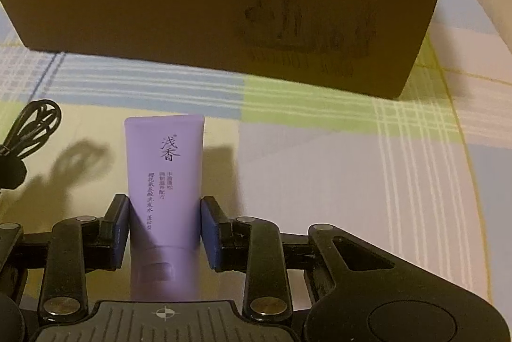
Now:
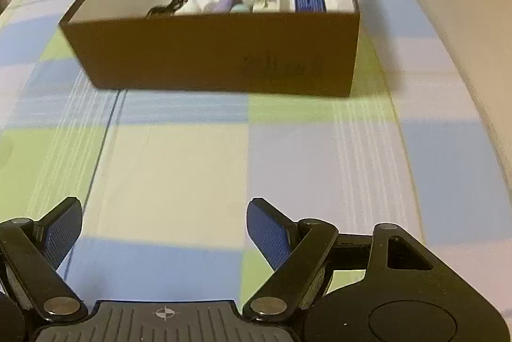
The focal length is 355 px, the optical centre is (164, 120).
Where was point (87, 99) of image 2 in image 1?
[14, 63]
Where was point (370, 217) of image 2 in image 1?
hidden
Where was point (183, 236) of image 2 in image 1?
hidden
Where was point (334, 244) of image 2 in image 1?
on the gripper
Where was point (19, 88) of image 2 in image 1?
out of view
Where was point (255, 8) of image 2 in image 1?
out of view
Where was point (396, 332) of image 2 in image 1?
on the gripper
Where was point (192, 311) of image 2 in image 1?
on the gripper
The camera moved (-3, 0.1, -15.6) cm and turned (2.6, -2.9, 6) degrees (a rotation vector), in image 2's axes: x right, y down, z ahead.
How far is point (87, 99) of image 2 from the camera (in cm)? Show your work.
In image 1: (14, 63)
Lens distortion: too large to triangulate
Depth ≈ 49.1 cm
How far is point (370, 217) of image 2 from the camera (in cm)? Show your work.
In image 1: hidden, so can't triangulate
Depth ≈ 28.2 cm
